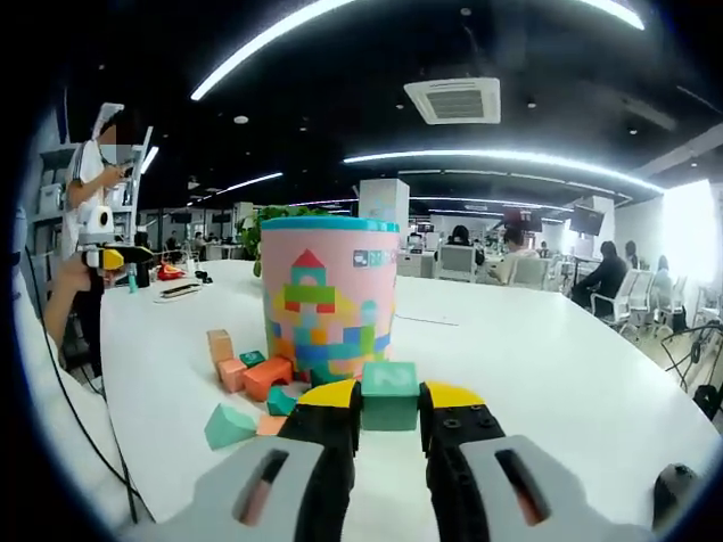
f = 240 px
1. Depth check: which is nearer the camera, the spot at (576,216) or the spot at (190,213)?
spot at (576,216)
2. Depth check: which is nearer the camera, the spot at (527,235) or the spot at (355,96)?
spot at (355,96)
3. Depth check: which is nearer the camera, the spot at (367,352) or the spot at (510,282)?
spot at (367,352)
4. the depth at the spot at (224,358), in feet? Digits only.
0.8
5. What's the straight distance from the spot at (355,96) over to the spot at (224,358), in feet? Digits only.
10.2
